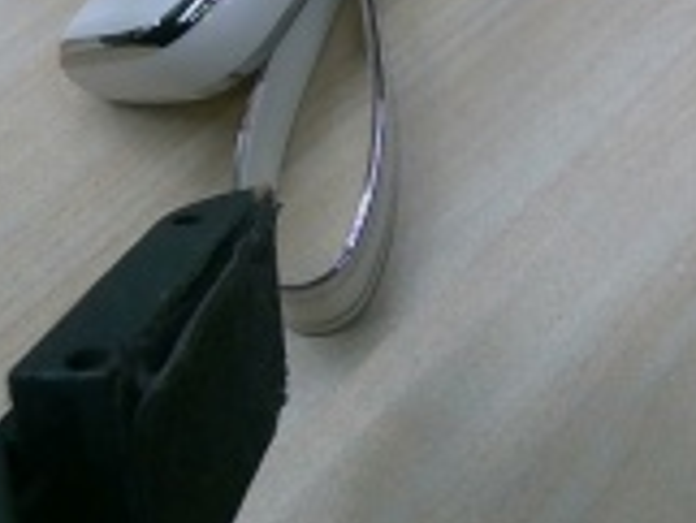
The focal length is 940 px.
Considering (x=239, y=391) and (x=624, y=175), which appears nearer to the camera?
(x=239, y=391)

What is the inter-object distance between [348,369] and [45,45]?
8.1cm

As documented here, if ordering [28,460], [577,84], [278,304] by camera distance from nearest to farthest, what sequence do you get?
[28,460] < [278,304] < [577,84]

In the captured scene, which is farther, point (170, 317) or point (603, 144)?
point (603, 144)

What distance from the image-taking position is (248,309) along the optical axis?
91mm

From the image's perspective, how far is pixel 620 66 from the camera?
0.148 m

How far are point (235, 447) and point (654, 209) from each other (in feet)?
0.258

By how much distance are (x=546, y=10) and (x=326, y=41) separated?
3.8cm

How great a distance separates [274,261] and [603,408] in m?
0.055

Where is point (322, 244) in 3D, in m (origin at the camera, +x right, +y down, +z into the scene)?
(-0.003, -0.003, 0.145)

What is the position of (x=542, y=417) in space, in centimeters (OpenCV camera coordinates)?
(2.7, 2.1, 12.9)

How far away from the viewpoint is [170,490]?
0.075 metres

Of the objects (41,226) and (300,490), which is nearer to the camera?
(300,490)

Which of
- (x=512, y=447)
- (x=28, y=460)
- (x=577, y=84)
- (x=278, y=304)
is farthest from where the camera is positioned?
(x=577, y=84)

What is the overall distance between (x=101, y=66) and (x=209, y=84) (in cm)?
1.8

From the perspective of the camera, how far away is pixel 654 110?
14.4 centimetres

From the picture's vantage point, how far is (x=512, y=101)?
150 millimetres

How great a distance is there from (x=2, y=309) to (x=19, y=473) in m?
0.083

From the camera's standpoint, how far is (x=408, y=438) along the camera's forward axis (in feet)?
0.431

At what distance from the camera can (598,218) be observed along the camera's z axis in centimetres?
13.9

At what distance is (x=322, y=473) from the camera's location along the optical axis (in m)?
0.132

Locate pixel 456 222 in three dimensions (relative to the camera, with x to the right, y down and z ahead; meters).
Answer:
(0.017, -0.006, 0.143)

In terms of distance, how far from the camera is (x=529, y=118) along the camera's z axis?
147 mm
